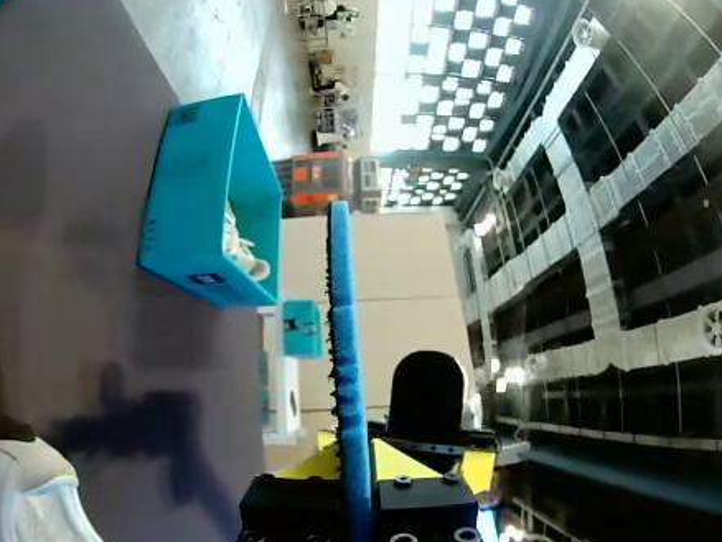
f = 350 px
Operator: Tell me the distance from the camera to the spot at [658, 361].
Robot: It's about 3.35 meters away.
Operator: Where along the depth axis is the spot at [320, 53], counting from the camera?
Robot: Maybe 6.42 meters.
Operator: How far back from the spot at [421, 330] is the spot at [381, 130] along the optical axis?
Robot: About 5.53 meters.
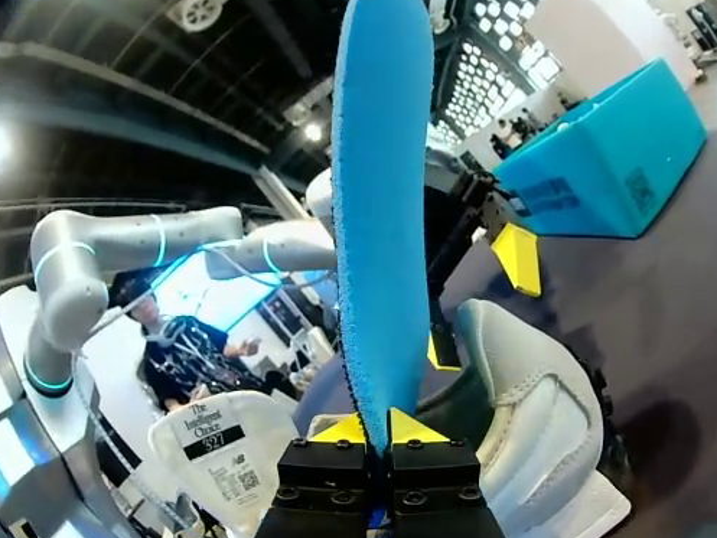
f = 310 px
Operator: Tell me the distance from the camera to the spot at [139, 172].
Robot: It's about 4.02 meters away.
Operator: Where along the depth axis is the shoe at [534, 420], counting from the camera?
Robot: Maybe 0.08 meters.
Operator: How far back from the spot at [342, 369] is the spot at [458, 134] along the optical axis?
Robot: About 6.24 meters.
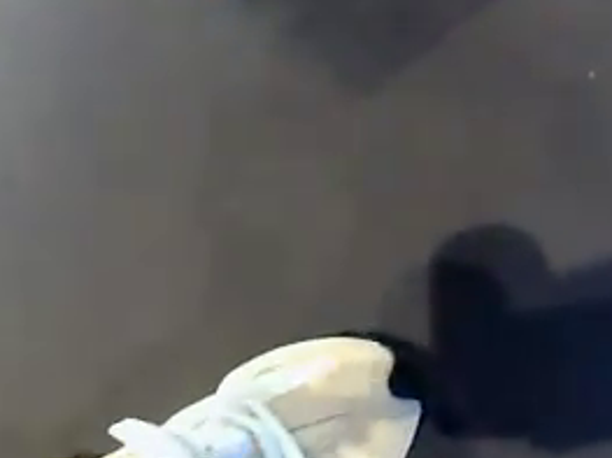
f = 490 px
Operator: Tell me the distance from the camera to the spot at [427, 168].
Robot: It's about 0.29 meters away.
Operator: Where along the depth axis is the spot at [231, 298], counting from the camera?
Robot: Maybe 0.30 meters.
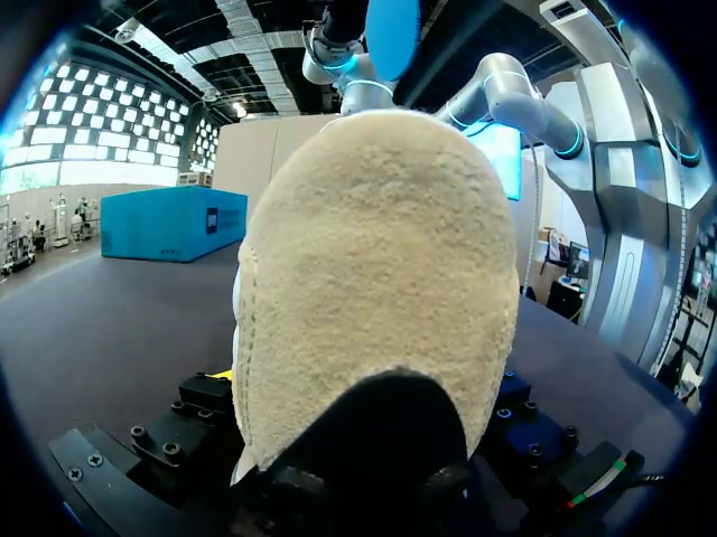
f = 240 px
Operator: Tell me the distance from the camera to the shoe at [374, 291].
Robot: It's about 0.05 meters away.
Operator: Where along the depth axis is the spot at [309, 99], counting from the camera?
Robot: Maybe 4.85 meters.
